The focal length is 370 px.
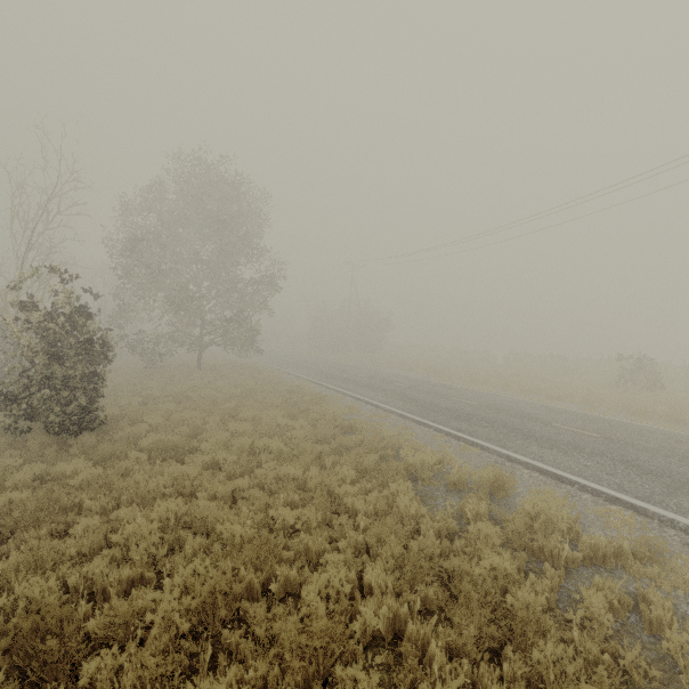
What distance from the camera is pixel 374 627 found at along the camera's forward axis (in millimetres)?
4353

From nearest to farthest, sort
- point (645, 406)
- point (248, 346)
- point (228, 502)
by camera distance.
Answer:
point (228, 502)
point (645, 406)
point (248, 346)

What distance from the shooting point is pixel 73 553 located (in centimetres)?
529

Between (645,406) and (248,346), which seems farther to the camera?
(248,346)

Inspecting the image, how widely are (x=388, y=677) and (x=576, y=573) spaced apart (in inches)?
130

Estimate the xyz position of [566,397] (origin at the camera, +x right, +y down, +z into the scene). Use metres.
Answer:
(11.99, 2.91, 19.95)

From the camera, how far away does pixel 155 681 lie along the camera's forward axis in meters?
3.45

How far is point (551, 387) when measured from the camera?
22738 millimetres

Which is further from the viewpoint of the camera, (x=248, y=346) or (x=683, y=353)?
(x=683, y=353)

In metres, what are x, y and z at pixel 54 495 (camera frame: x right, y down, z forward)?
(-5.37, 2.80, 6.59)

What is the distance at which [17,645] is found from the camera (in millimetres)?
3560

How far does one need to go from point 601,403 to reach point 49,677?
19.9 m

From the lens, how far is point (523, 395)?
20.0 meters

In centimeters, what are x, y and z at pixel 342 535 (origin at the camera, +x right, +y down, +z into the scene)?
(-4, 330, 623)

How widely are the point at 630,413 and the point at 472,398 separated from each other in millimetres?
6327

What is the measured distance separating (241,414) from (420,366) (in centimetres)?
2177

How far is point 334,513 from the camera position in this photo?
7223mm

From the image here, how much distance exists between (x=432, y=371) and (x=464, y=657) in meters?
24.8

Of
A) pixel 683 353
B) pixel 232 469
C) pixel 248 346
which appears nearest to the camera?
pixel 232 469

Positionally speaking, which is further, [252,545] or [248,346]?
[248,346]

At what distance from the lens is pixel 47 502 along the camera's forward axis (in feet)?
21.9

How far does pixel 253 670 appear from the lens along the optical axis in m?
3.57

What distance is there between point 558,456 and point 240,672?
29.8 feet
